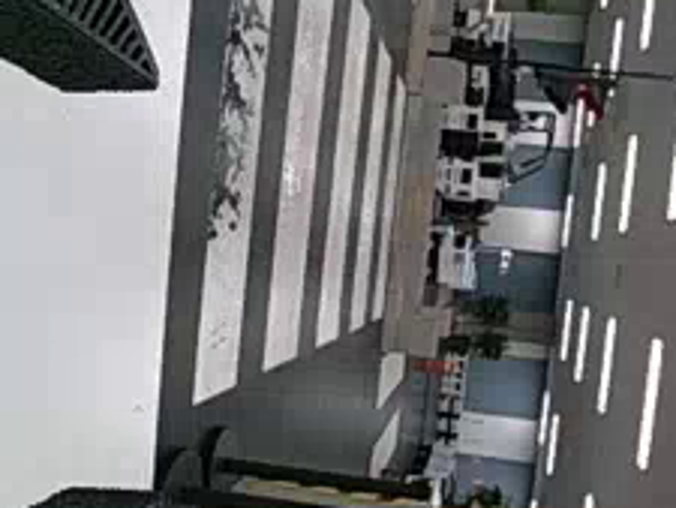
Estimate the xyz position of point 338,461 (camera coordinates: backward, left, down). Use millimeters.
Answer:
(-5082, -10, 1632)

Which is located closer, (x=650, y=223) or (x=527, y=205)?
(x=650, y=223)

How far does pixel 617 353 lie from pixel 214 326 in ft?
20.957

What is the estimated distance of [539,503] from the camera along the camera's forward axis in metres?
12.142

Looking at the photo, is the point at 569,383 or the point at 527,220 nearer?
the point at 569,383

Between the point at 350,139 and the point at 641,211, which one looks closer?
the point at 350,139

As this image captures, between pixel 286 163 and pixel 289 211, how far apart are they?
248 mm

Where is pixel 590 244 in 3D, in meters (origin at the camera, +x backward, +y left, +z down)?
(-10.312, -4.133, -0.150)

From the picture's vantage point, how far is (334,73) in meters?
3.873

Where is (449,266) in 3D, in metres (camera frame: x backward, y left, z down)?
(-9.079, -1.580, 0.173)

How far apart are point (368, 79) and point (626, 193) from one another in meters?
4.879

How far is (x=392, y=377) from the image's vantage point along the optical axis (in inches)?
292.44

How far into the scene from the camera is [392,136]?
5.837 m

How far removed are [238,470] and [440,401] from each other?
1233.4 cm

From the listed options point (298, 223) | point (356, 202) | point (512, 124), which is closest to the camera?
point (298, 223)

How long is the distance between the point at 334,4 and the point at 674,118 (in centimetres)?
426.8

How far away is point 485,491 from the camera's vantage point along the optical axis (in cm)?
1025.3

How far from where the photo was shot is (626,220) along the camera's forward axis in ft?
26.078

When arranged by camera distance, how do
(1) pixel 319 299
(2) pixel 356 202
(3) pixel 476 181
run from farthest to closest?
(3) pixel 476 181
(2) pixel 356 202
(1) pixel 319 299

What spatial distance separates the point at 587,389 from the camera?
921.9 centimetres

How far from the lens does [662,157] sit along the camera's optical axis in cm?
654.2

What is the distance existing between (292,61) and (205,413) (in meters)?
1.642

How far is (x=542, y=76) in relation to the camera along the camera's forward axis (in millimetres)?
6189
